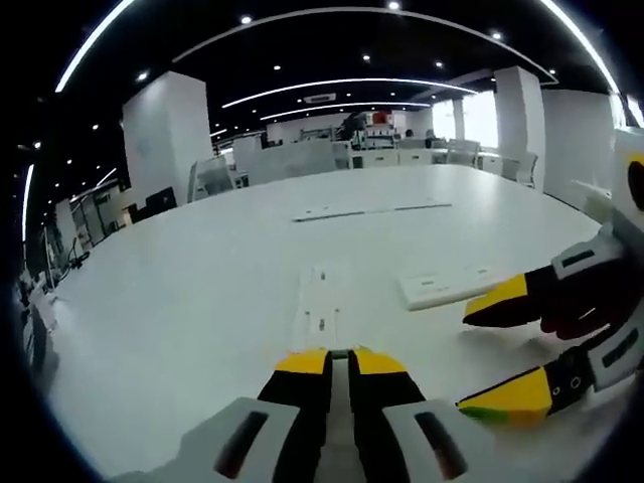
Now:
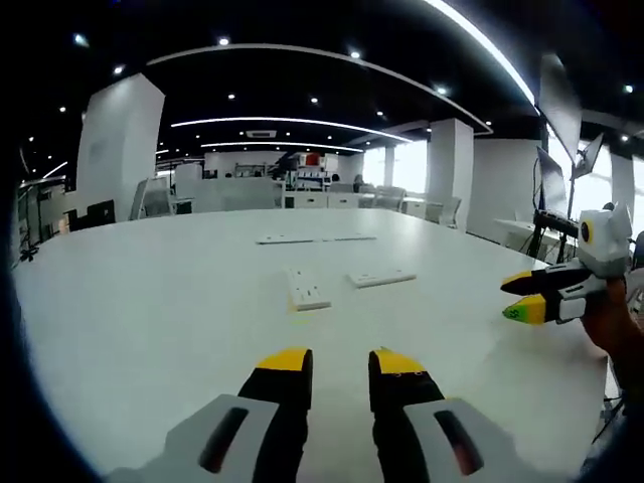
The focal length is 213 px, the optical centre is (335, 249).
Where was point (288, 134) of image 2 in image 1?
[348, 95]
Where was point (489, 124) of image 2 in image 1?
[553, 73]
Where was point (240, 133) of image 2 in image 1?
[298, 100]
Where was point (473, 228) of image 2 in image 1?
[550, 190]
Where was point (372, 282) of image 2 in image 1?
[435, 297]
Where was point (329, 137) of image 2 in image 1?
[392, 93]
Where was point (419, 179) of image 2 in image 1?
[491, 133]
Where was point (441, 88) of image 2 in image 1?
[494, 32]
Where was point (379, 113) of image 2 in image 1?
[438, 64]
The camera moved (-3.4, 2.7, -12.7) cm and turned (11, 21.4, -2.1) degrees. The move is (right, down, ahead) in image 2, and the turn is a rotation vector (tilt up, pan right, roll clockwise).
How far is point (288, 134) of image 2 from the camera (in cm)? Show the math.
Same point in image 1: (348, 95)
Lens distortion: too large to triangulate
Depth by eye ≈ 566.0 cm
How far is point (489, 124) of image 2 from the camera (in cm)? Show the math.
Same point in image 1: (553, 73)
Lens distortion: too large to triangulate
Depth by eye ≈ 314.9 cm
